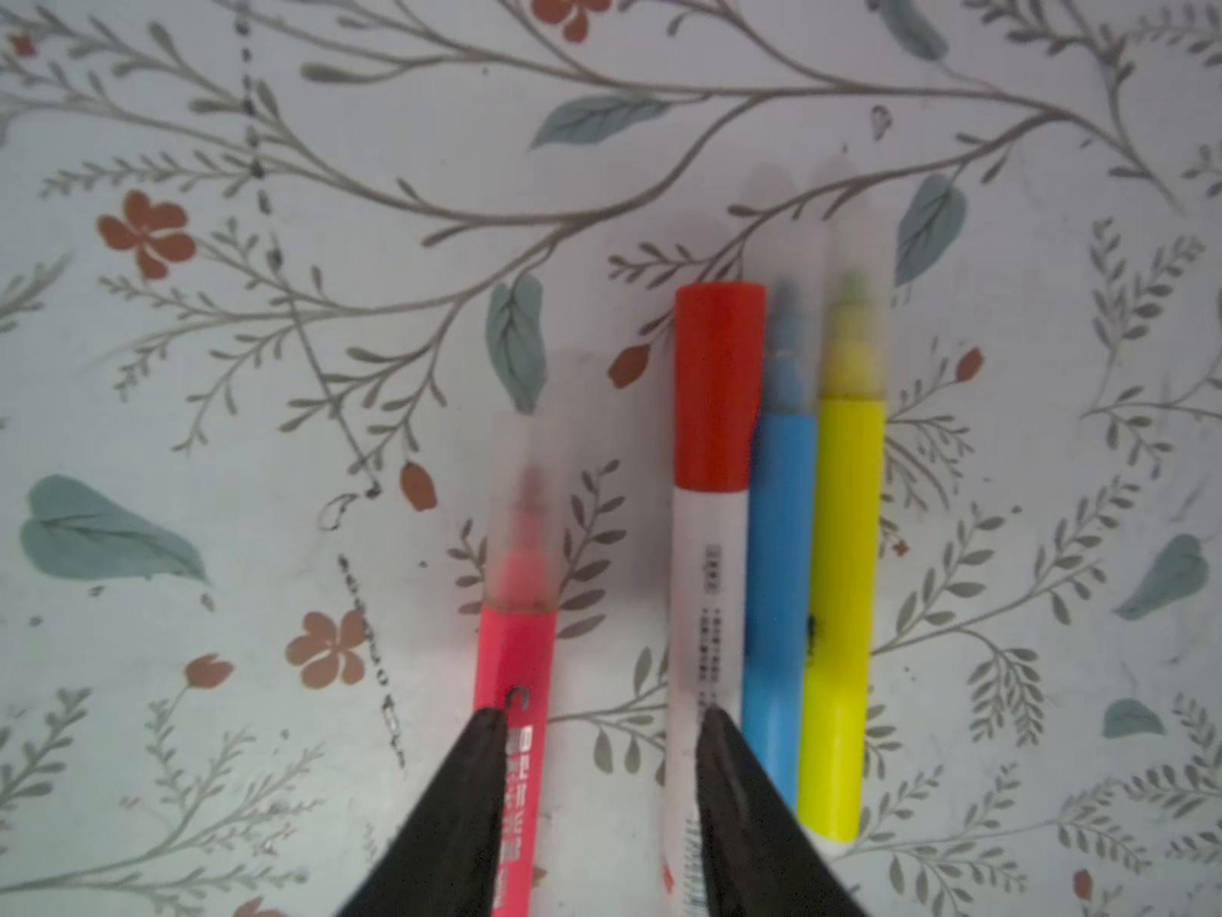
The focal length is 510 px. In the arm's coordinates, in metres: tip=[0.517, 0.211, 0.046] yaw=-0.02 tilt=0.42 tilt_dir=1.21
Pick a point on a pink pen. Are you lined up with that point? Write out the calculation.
Pink pen: at (518, 616)
Going straight down, the gripper lands at: (582, 674)
Gap right in the picture ≈ -0.014 m
Gap up in the picture ≈ 0.017 m
Picture right, in the arm's axes = (cos(yaw), sin(yaw)) = (cos(-0.02), sin(-0.02)) = (1.000, -0.020)
Picture up, in the arm's axes = (-sin(yaw), cos(yaw)) = (0.020, 1.000)
Move = gap right × picture right + gap up × picture up = -0.014 × (1.000, -0.020) + 0.017 × (0.020, 1.000) = (-0.014, 0.017) m
Goal = tip + move = (0.517, 0.211) + (-0.014, 0.017) = (0.503, 0.228) m
Length of the move = √((-0.014)² + 0.017²) = 0.022 m
Lined up (within 0.02 m)? 0.022 ≥ 0.02, so no
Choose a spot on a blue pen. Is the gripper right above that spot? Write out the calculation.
Blue pen: at (783, 460)
Going straight down, the gripper lands at: (582, 674)
Gap right in the picture ≈ 0.040 m
Gap up in the picture ≈ 0.047 m
Picture right, in the arm's axes = (cos(yaw), sin(yaw)) = (cos(-0.02), sin(-0.02)) = (1.000, -0.020)
Picture up, in the arm's axes = (-sin(yaw), cos(yaw)) = (0.020, 1.000)
Move = gap right × picture right + gap up × picture up = 0.040 × (1.000, -0.020) + 0.047 × (0.020, 1.000) = (0.041, 0.046) m
Goal = tip + move = (0.517, 0.211) + (0.041, 0.046) = (0.558, 0.257) m
Length of the move = √(0.041² + 0.046²) = 0.062 m
Lined up (within 0.02 m)? 0.062 ≥ 0.02, so no
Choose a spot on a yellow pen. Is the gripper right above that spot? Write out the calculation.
Yellow pen: at (833, 594)
Going straight down, the gripper lands at: (582, 674)
Gap right in the picture ≈ 0.053 m
Gap up in the picture ≈ 0.019 m
Picture right, in the arm's axes = (cos(yaw), sin(yaw)) = (cos(-0.02), sin(-0.02)) = (1.000, -0.020)
Picture up, in the arm's axes = (-sin(yaw), cos(yaw)) = (0.020, 1.000)
Move = gap right × picture right + gap up × picture up = 0.053 × (1.000, -0.020) + 0.019 × (0.020, 1.000) = (0.053, 0.018) m
Goal = tip + move = (0.517, 0.211) + (0.053, 0.018) = (0.570, 0.229) m
Length of the move = √(0.053² + 0.018²) = 0.056 m
Lined up (within 0.02 m)? 0.056 ≥ 0.02, so no
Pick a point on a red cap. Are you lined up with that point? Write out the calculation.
Red cap: at (716, 310)
Going straight down, the gripper lands at: (582, 674)
Gap right in the picture ≈ 0.025 m
Gap up in the picture ≈ 0.075 m
Picture right, in the arm's axes = (cos(yaw), sin(yaw)) = (cos(-0.02), sin(-0.02)) = (1.000, -0.020)
Picture up, in the arm's axes = (-sin(yaw), cos(yaw)) = (0.020, 1.000)
Move = gap right × picture right + gap up × picture up = 0.025 × (1.000, -0.020) + 0.075 × (0.020, 1.000) = (0.027, 0.074) m
Goal = tip + move = (0.517, 0.211) + (0.027, 0.074) = (0.544, 0.285) m
Length of the move = √(0.027² + 0.074²) = 0.079 m
Lined up (within 0.02 m)? 0.079 ≥ 0.02, so no
